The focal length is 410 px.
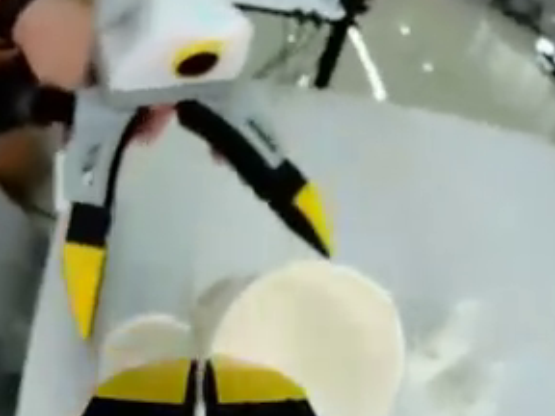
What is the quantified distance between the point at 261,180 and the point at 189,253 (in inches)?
7.65

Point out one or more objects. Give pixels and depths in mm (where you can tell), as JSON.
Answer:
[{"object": "standing cup", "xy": [149, 341], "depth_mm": 266}, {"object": "held cup", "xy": [305, 330]}]

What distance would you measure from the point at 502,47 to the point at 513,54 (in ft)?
0.495

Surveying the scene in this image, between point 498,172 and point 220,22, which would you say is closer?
point 220,22

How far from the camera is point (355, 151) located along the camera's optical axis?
0.589m

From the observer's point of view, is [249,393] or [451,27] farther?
[451,27]

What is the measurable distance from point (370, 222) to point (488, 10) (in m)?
4.658

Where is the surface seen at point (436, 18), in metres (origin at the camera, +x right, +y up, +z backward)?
(1.544, 1.680, -3.298)

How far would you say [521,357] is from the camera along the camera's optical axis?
456 mm

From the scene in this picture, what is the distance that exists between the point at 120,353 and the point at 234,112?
180 mm

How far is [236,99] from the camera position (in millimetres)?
248

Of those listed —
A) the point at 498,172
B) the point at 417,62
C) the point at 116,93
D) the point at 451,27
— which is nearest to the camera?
the point at 116,93

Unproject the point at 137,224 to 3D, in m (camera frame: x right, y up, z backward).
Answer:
(-0.148, -0.019, -0.420)

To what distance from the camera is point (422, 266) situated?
1.632ft

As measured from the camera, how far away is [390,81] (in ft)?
7.719

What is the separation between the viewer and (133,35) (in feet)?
0.544

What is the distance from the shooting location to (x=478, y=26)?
11.649 ft

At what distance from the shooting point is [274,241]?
0.458m
